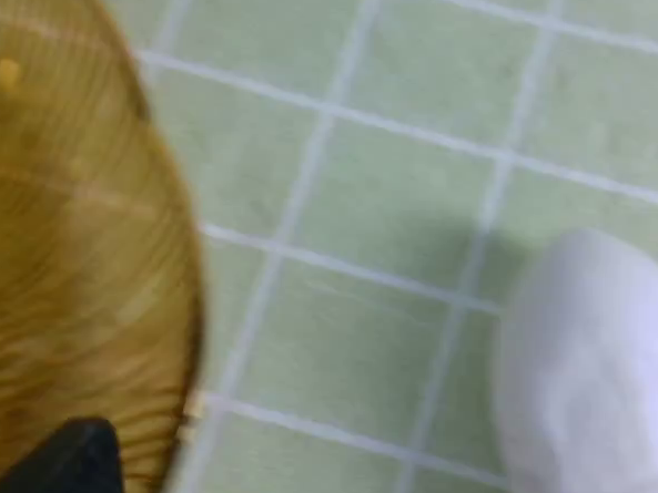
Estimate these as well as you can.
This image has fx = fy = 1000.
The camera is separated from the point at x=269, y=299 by 244 mm.
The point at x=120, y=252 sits 222 mm from the camera.
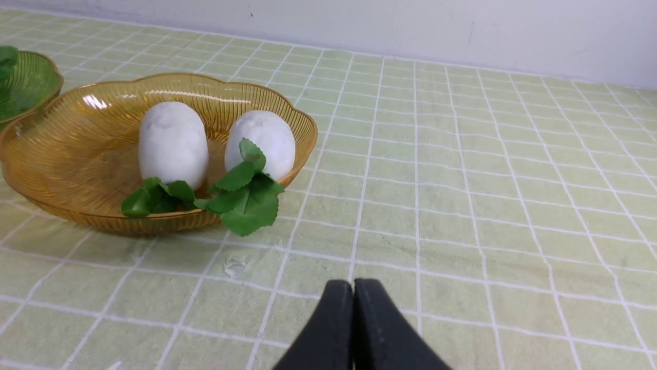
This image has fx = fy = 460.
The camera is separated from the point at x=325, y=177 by 432 mm.
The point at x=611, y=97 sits 668 mm from the camera.
